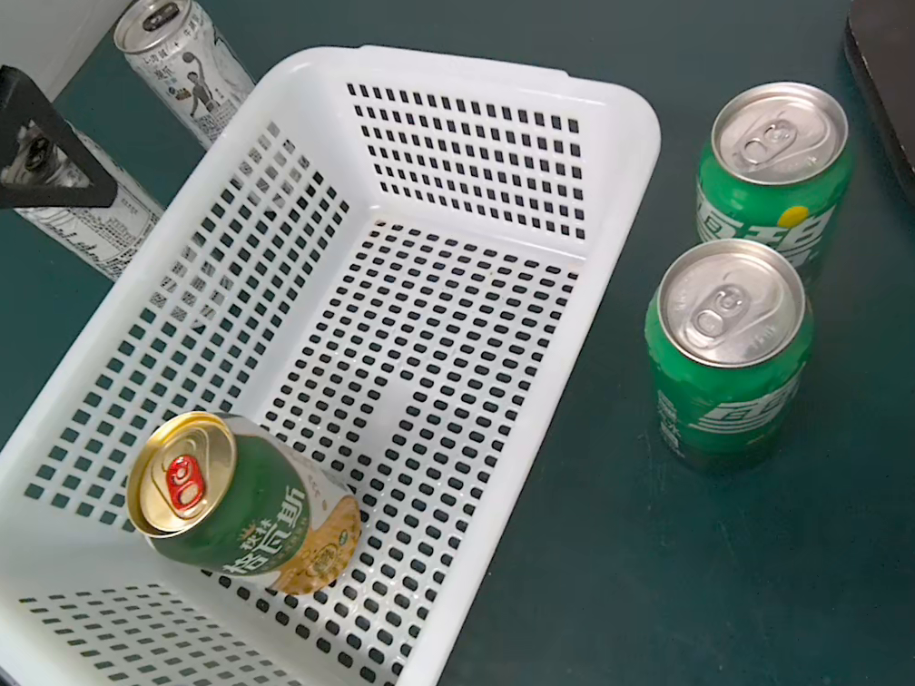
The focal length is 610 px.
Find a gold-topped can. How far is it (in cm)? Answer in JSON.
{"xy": [234, 509], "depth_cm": 26.6}
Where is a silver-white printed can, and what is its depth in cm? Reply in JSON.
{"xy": [174, 47], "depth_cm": 39.0}
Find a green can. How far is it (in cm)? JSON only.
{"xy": [731, 319], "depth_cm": 24.6}
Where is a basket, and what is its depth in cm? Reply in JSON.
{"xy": [361, 286], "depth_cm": 44.8}
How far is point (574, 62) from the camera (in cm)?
49.2
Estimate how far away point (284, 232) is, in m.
0.42
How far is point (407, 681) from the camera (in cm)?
23.0
